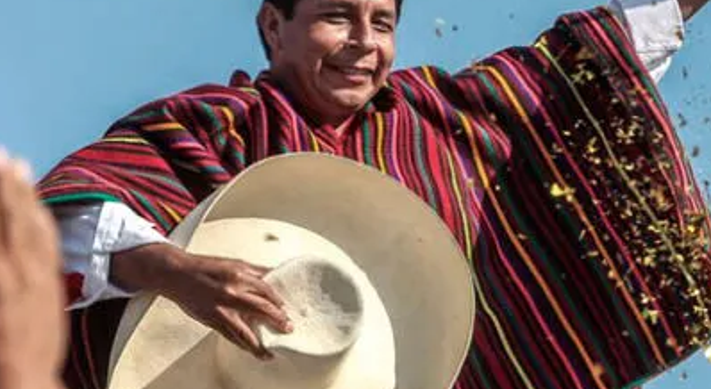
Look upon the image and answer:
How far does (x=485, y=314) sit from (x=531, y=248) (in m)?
0.22

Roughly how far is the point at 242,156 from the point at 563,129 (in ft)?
3.02

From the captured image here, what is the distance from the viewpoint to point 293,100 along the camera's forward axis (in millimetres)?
5774

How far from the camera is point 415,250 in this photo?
5486 millimetres

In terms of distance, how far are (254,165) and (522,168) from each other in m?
0.97

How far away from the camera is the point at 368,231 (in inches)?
217

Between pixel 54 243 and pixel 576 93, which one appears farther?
pixel 576 93

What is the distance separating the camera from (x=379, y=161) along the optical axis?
18.9ft

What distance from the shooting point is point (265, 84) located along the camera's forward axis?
5.77 meters

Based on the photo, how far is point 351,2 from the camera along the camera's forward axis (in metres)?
5.79

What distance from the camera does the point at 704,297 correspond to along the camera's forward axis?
587 cm

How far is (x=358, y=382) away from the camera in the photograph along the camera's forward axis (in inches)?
211

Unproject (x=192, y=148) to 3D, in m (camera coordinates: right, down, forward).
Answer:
(-0.40, -0.11, 5.51)

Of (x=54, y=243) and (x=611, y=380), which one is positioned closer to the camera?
(x=54, y=243)

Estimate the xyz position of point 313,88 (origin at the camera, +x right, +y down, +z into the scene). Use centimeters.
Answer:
(-11, -27, 574)

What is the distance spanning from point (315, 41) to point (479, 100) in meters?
0.52

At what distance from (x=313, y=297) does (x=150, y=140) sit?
675 mm

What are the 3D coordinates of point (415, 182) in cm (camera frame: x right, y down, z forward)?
(15, -3, 577)

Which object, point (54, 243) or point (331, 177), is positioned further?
point (331, 177)

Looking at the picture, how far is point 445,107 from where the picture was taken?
5959 mm

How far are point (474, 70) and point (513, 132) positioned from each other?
202mm
